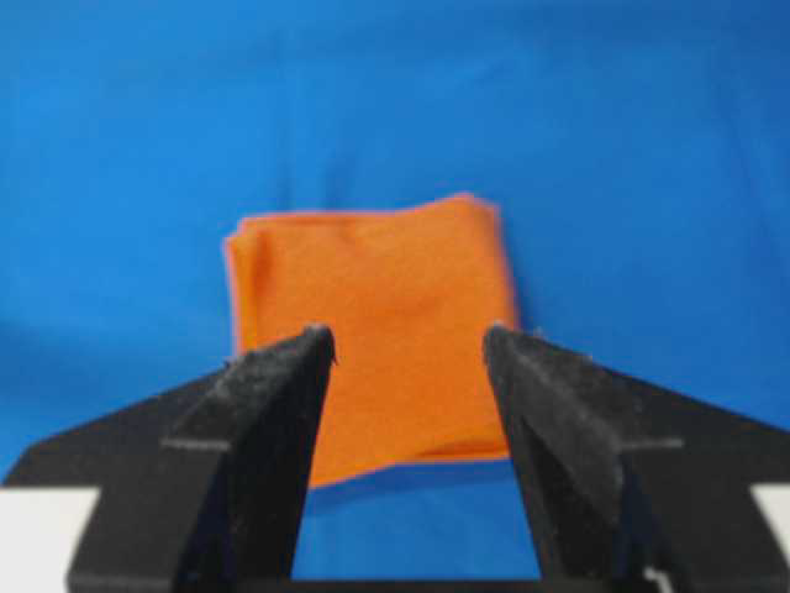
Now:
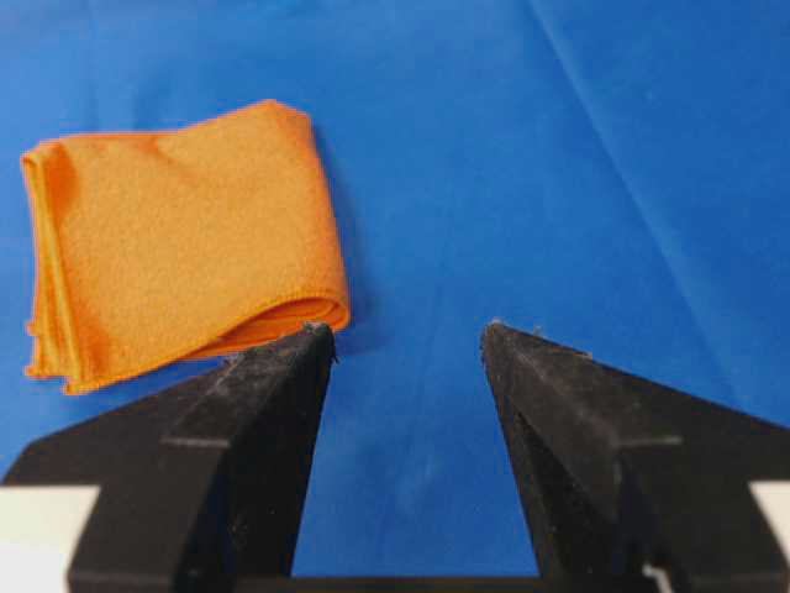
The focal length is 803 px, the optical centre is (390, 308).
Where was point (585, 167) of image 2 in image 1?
[772, 302]
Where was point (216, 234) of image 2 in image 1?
[405, 343]
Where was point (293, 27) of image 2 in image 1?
[482, 99]
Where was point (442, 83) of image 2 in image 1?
[631, 183]
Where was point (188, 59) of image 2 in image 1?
[377, 127]
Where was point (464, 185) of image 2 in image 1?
[647, 308]
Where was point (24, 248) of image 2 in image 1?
[222, 326]
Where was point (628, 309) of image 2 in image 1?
out of view
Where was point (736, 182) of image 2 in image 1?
out of view
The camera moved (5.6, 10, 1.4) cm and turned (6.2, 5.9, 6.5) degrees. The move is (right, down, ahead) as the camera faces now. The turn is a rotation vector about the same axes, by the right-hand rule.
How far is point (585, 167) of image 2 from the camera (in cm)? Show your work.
In image 1: (772, 302)
Lens distortion: small
With the camera's turn undone = (772, 302) rotated by (-6.2, -5.9, -6.5) degrees = (678, 350)
Shift in y = 350 - 167 = 183 px
Pixels from centre = 350 - 308 = 42 px
Depth = (focal length × move down - pixels from centre × move ahead) / shift = (803 × 10 - 42 × 1.4) / 183 = (8030 - 58.8) / 183 = 7971.2 / 183 = 43.6 cm
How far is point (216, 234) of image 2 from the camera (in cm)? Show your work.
In image 1: (405, 343)
Lens distortion: small
With the camera's turn undone = (405, 343) rotated by (-6.2, -5.9, -6.5) degrees = (331, 434)
Shift in y = 434 - 234 = 200 px
Pixels from centre = 434 - 308 = 126 px
Depth = (focal length × move down - pixels from centre × move ahead) / shift = (803 × 10 - 126 × 1.4) / 200 = (8030 - 176.4) / 200 = 7853.6 / 200 = 39.3 cm
